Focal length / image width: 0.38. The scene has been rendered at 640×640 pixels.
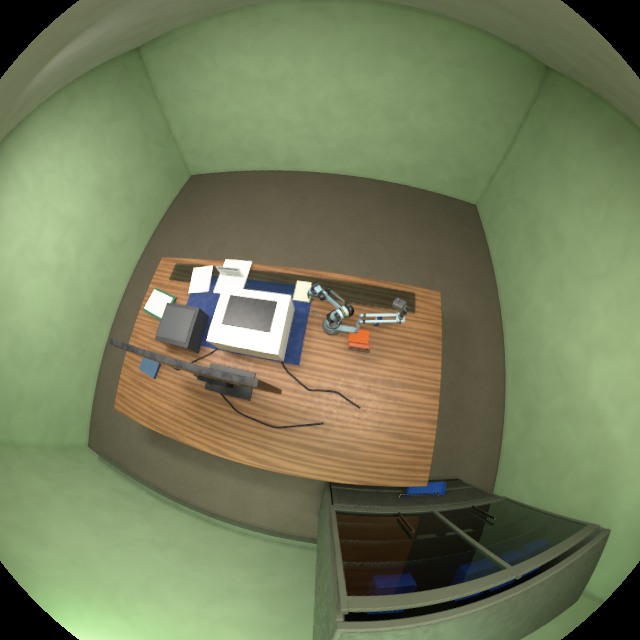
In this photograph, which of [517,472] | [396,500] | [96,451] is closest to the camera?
[396,500]

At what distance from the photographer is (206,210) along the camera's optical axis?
3.416 m

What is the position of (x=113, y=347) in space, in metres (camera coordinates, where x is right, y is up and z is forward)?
(-3.016, -0.402, 2.605)

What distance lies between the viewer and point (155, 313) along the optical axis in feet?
6.336

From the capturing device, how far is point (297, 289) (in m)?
2.008

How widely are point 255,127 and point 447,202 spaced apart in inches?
135.84

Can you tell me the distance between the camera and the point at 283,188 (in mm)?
3531

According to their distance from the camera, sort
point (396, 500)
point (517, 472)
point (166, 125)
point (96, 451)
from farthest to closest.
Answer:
1. point (166, 125)
2. point (96, 451)
3. point (517, 472)
4. point (396, 500)

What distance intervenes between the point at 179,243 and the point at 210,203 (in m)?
0.898

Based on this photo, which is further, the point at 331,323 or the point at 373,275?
the point at 373,275

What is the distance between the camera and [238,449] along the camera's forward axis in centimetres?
157.8

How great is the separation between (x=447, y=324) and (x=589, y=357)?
1769mm

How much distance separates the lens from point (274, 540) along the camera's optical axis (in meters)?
1.747

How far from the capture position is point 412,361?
5.928 ft

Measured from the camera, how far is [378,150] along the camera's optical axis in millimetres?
3060

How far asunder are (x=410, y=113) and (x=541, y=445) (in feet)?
14.285

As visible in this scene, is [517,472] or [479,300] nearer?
[517,472]

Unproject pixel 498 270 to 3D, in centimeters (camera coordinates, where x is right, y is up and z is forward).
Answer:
(265.8, 73.7, 286.2)

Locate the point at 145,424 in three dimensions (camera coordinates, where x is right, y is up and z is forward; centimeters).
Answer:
(-154.6, -92.6, 160.8)

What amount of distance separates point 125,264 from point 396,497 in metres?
4.521

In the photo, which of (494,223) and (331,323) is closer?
(331,323)

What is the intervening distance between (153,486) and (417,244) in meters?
4.774

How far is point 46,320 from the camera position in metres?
1.521
